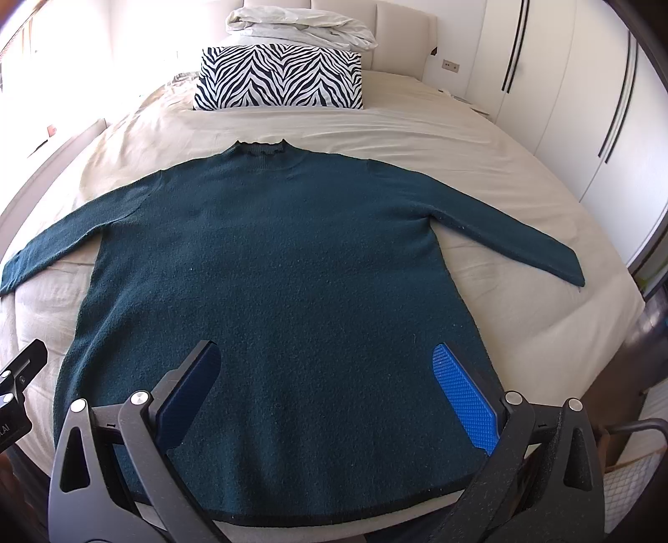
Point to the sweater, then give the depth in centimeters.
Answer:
(275, 267), 34.8 centimeters

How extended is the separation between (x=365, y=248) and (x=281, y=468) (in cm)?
31.0

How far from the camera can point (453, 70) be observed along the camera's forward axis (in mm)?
1504

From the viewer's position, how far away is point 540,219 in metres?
0.51

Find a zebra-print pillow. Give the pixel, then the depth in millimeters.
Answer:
(279, 79), 709 millimeters

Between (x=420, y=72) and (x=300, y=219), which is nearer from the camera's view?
(x=300, y=219)

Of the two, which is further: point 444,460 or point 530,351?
point 530,351

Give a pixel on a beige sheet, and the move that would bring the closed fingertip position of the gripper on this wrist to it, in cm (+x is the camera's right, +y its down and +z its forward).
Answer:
[417, 138], offset (25.9, -42.3, 52.5)

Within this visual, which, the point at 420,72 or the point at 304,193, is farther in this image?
the point at 420,72

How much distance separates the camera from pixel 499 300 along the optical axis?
1.148 ft

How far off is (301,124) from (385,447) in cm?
76.3

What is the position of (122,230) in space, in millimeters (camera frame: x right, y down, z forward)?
(-375, -74, 356)

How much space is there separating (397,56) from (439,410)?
2133 mm

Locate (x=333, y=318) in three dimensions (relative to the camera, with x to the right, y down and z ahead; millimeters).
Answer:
(6, 57, 313)

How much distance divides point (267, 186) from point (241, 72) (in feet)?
2.01

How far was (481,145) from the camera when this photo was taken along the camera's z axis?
0.73 m

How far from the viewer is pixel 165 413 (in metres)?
0.06

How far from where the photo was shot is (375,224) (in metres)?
0.41

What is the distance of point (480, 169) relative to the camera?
23.90 inches

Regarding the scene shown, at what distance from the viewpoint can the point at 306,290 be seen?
33.2 centimetres
